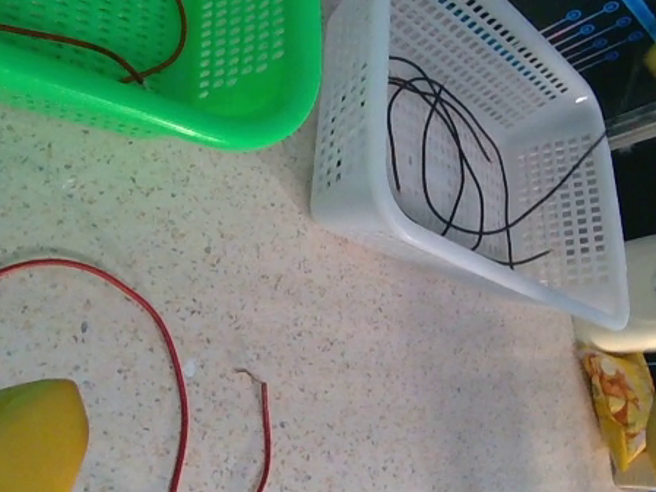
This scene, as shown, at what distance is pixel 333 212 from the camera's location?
37.9cm

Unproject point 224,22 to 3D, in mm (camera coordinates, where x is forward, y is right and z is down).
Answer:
(348, -65, -139)

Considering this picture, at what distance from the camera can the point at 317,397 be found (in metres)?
0.39

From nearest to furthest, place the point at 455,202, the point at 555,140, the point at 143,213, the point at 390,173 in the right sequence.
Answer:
the point at 143,213
the point at 390,173
the point at 455,202
the point at 555,140

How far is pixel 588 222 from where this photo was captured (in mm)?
555

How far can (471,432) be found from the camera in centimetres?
48.9

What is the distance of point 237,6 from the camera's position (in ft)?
1.13

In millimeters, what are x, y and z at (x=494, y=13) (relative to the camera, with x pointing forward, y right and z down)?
(489, 149, -208)

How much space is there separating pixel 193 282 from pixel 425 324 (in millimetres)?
216

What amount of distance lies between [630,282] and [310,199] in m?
0.41

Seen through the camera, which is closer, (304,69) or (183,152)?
(304,69)

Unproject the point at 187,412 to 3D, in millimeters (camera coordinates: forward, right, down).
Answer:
(322, -76, 91)

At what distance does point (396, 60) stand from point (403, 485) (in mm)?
358

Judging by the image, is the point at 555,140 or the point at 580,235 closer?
the point at 580,235

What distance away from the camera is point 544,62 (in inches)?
21.29

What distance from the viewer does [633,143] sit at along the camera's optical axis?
87.5 centimetres

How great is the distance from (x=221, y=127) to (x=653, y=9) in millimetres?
633

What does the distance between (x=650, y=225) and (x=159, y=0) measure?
2.525 ft

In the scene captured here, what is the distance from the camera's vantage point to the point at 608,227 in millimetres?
541

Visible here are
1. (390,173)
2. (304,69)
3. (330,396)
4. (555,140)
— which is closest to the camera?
(304,69)

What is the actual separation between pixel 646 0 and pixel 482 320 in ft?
1.44

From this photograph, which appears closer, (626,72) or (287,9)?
(287,9)

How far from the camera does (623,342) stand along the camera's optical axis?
2.060 feet
